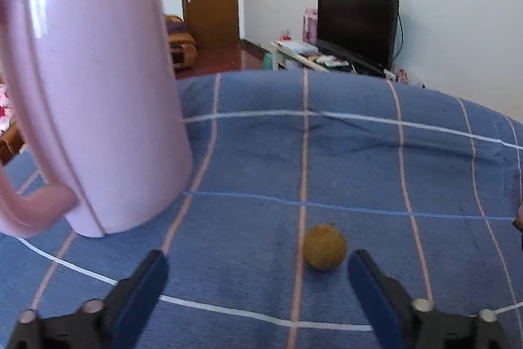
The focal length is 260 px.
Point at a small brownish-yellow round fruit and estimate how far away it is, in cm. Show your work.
Pixel: (324, 248)
Edges: (325, 224), (325, 271)
Size in pixels = 271 - 224 = 47 px
Physical size ≈ 2.7 cm
Distance = focal length × physical size / size in pixels = 260 × 2.7 / 47 = 14.9 cm
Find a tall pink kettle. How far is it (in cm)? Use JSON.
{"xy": [72, 1], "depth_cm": 7.8}
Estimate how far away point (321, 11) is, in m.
1.578
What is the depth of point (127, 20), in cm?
11.0
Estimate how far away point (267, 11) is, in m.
2.699
